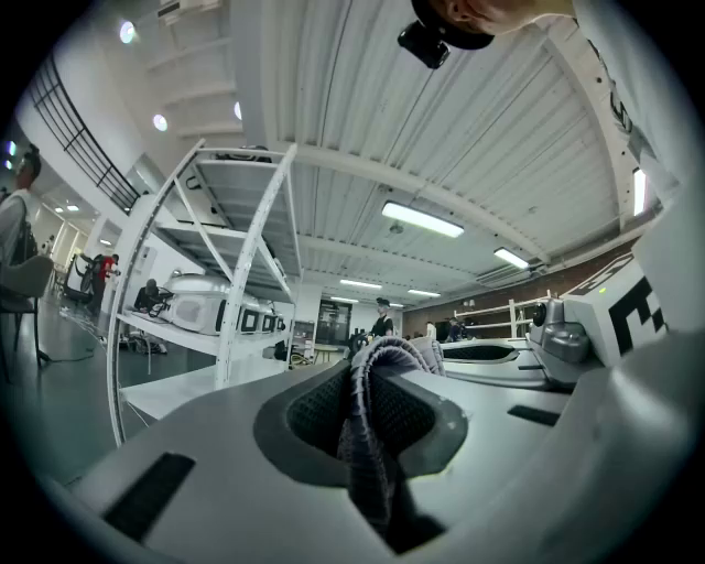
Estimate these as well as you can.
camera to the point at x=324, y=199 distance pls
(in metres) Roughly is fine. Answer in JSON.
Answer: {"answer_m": 2.3}
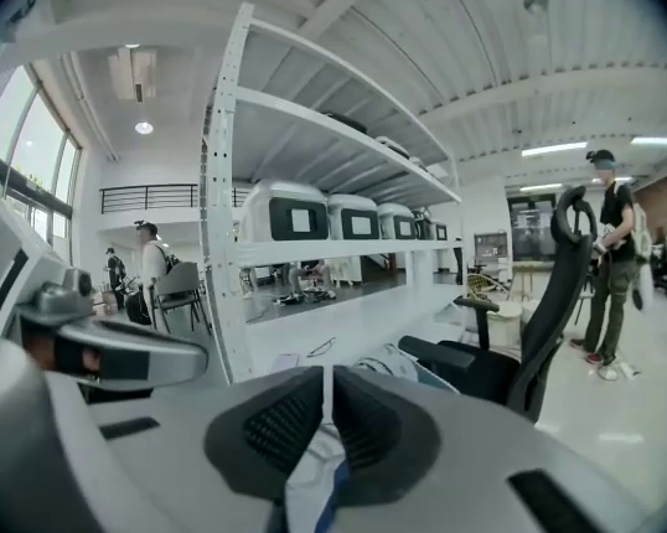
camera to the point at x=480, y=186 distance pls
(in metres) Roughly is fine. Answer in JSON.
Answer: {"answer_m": 3.8}
